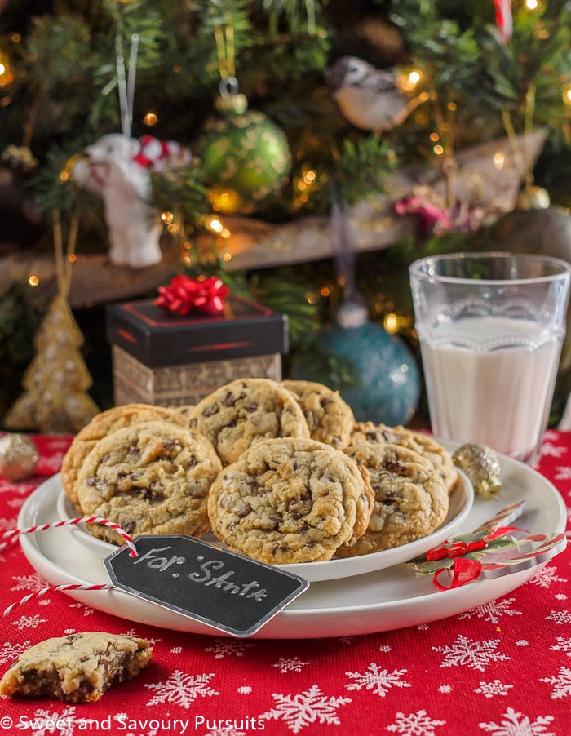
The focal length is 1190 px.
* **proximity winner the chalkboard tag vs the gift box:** the chalkboard tag
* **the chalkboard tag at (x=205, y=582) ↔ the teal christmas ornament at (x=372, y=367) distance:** 37.2 cm
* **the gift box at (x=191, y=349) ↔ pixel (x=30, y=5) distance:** 32.3 cm
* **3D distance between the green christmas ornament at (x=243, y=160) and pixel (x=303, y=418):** 25.6 cm
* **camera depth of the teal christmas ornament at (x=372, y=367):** 86.1 cm
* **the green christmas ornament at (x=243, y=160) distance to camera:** 79.4 cm
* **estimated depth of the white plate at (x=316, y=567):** 52.0 cm
